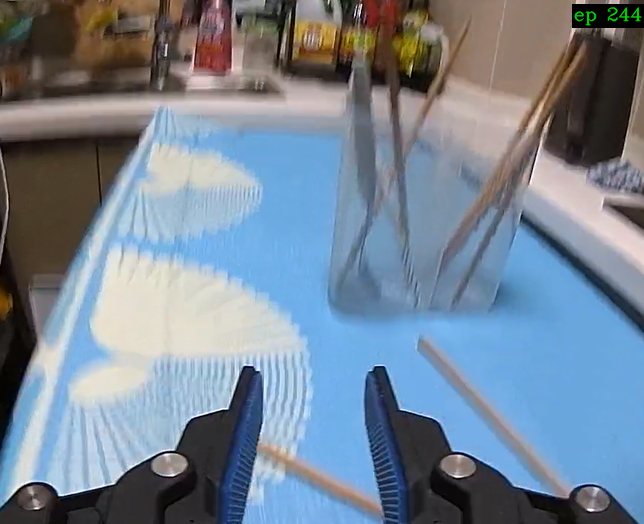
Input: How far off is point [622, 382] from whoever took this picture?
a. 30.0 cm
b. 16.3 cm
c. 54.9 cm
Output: a. 30.0 cm
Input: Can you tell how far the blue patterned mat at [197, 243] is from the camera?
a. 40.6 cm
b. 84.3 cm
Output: a. 40.6 cm
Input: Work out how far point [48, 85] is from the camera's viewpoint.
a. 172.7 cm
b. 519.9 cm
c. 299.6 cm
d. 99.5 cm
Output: d. 99.5 cm
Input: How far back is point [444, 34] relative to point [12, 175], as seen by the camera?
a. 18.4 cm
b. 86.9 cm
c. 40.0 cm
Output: c. 40.0 cm
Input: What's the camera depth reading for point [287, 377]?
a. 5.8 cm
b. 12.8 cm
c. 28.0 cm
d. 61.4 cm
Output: c. 28.0 cm
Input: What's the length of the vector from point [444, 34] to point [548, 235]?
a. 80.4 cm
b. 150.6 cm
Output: a. 80.4 cm
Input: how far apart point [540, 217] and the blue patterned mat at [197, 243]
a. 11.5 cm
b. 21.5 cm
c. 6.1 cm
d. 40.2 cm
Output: d. 40.2 cm
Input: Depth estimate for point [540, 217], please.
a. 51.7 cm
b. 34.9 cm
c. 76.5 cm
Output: a. 51.7 cm
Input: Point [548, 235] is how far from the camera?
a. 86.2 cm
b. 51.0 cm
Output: b. 51.0 cm
